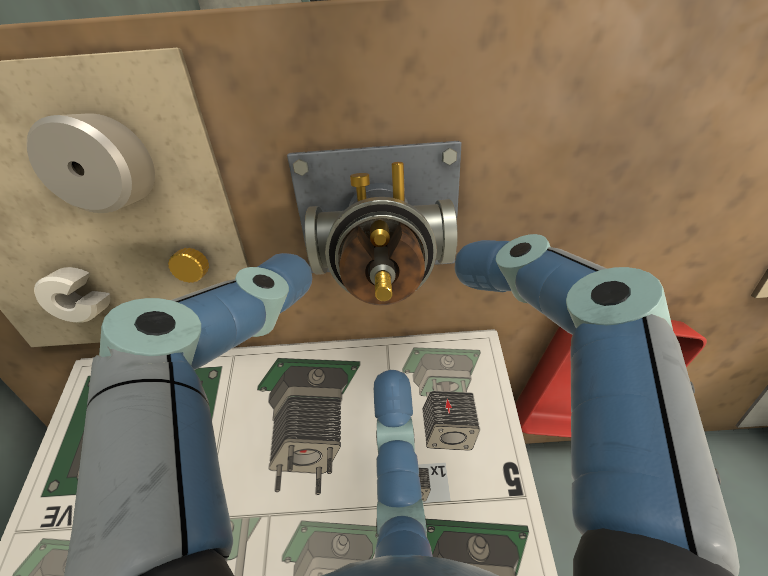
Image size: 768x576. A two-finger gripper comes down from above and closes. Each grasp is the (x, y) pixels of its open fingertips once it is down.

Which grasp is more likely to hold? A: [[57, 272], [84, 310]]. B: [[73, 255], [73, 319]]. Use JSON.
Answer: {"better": "B", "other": "too_narrow"}

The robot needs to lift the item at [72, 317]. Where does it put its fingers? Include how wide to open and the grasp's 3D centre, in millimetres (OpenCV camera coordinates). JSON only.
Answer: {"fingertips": [[40, 261], [112, 320]], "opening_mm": 67, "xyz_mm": [-262, 4, 273]}

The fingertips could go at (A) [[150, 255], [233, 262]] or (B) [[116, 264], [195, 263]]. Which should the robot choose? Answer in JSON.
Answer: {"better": "A", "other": "finger_hits_object"}

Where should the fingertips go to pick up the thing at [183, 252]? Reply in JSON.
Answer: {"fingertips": [[166, 240], [216, 282]]}

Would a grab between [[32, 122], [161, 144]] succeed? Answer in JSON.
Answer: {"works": true}

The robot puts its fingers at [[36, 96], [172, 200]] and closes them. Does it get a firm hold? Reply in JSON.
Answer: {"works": true}

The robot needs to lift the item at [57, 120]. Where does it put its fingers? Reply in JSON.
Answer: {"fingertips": [[64, 94], [139, 217]]}

